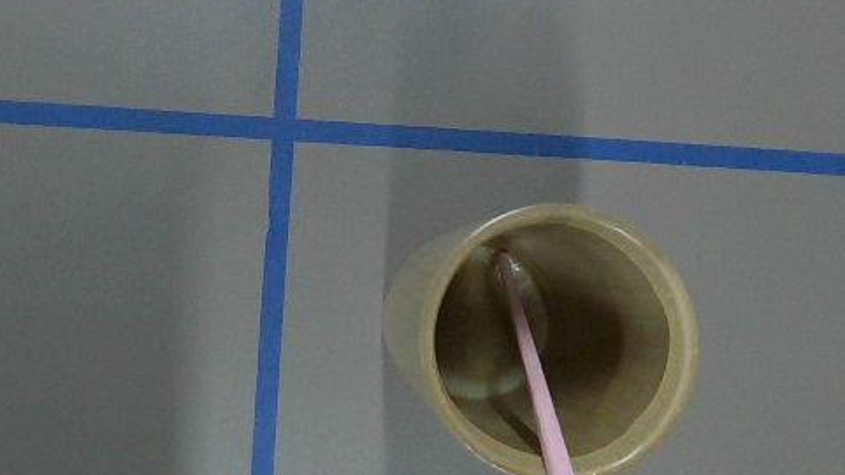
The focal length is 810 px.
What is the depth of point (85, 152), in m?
0.36
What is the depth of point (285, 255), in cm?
36.0
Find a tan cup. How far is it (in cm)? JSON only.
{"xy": [606, 298], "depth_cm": 28.3}
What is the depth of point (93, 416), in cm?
35.6
